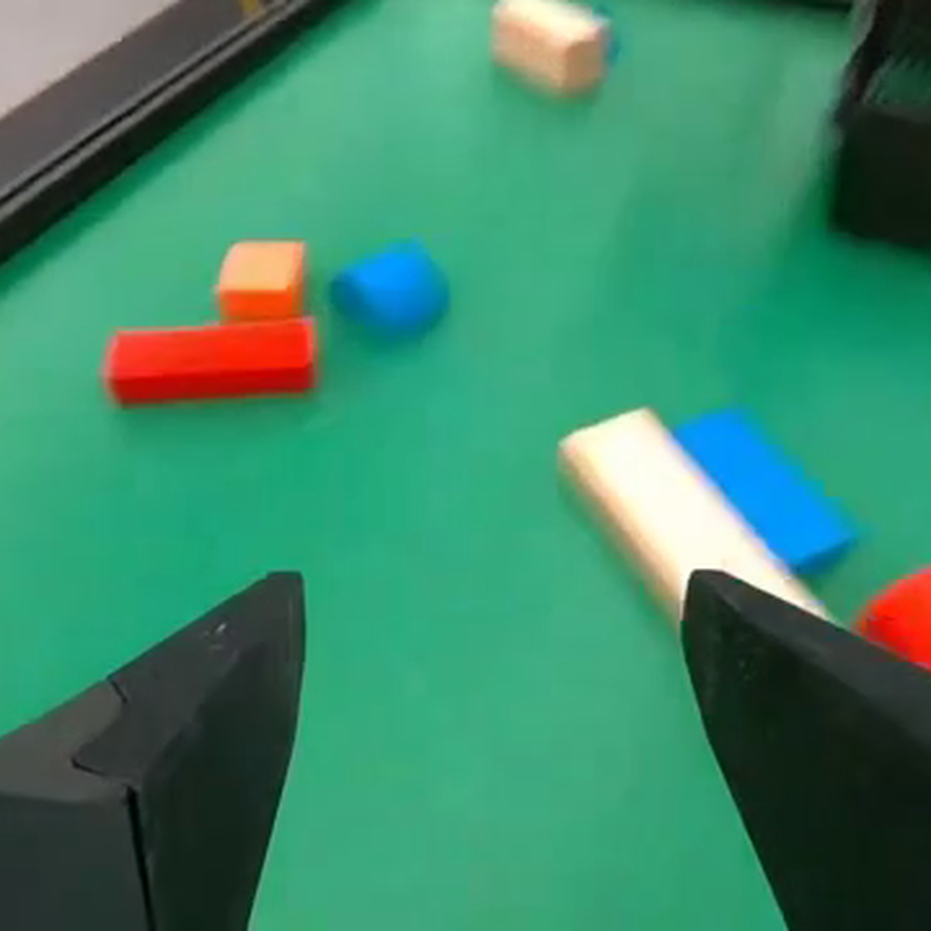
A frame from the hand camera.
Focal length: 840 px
### Sideways, where's the blue block at pixel (x=792, y=518) compared to the fingertips in cm? Reply in plain English.
10 centimetres right.

### how far do the fingers have to go forward to get to the red block at pixel (x=213, y=360)
I need it in cm. Reply in plain English.
20 centimetres ahead.

### From the tips of the fingers, how far forward along the approach axis is the blue block at pixel (x=792, y=518) in cm? Reply in plain English.
Around 14 centimetres forward.

